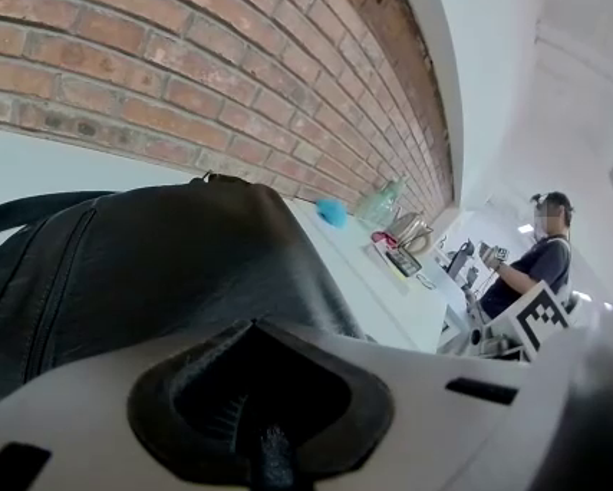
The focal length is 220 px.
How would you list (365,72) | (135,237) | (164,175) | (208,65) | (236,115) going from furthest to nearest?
1. (365,72)
2. (236,115)
3. (164,175)
4. (208,65)
5. (135,237)

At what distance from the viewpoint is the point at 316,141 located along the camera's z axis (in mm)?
596

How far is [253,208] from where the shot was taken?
0.19m

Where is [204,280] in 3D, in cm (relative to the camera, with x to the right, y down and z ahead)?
(-6.8, 2.6, 13.6)

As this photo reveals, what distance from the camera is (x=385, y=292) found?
2.063 ft

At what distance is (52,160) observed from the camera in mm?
168

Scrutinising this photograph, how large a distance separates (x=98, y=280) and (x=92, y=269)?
1.0 centimetres

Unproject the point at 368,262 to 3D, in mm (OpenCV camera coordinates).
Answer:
(197, 54, 710)

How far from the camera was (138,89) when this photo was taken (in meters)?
0.23

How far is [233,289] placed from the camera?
0.465 ft

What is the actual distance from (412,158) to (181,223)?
123.5cm

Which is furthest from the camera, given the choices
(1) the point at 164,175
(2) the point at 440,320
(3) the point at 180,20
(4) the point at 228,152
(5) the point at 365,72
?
(2) the point at 440,320

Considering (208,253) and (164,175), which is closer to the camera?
(208,253)

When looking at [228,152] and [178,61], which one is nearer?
[178,61]

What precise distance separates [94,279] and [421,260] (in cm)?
111.5

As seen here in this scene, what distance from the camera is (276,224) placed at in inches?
7.44

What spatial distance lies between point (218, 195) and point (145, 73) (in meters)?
0.30

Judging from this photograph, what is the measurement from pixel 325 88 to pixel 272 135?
0.619ft

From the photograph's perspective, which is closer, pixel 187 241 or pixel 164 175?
pixel 187 241

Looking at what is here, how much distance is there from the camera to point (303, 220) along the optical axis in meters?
0.65

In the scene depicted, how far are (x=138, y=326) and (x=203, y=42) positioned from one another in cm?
43.3

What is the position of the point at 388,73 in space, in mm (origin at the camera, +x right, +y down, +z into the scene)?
(288, -518, 564)

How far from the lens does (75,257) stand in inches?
3.87
